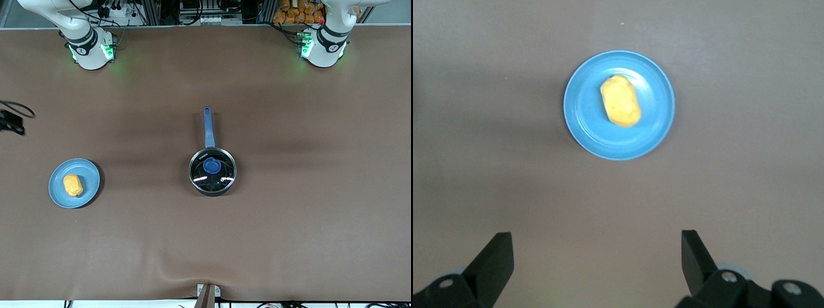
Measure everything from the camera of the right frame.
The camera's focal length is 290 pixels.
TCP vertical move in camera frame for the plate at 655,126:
up
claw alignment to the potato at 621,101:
right: 0.023 m, up: 0.073 m
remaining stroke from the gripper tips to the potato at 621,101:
0.327 m
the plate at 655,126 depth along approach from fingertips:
0.369 m
